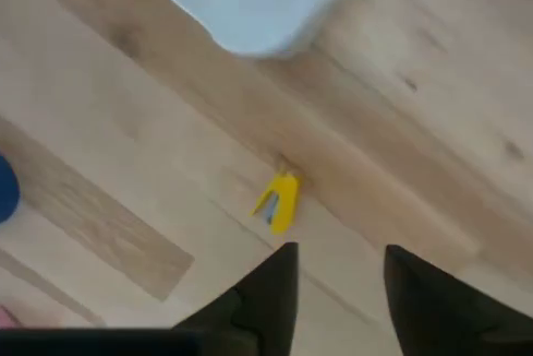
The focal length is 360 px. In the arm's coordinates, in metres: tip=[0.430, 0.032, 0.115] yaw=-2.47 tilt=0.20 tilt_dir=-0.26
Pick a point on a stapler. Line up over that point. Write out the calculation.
Stapler: pixel (277, 203)
Where the gripper would land: (349, 188)
Gap right in the image ≈ -0.044 m
Gap up in the image ≈ -0.007 m
Image right, in the arm's axes = (cos(yaw), sin(yaw)) = (cos(-2.47), sin(-2.47)) = (-0.783, -0.622)
Image up, in the arm's axes = (-sin(yaw), cos(yaw)) = (0.622, -0.783)
Move = gap right * image right + gap up * image up = -0.044 * (-0.783, -0.622) + (-0.007) * (0.622, -0.783) = (0.030, 0.033) m
Target = tip + move = (0.430, 0.032) + (0.030, 0.033) = (0.460, 0.065) m
Length of the move = sqrt(0.030^2 + 0.033^2) = 0.045 m
Lined up already (within 0.02 m)? 0.045 >= 0.02, so no
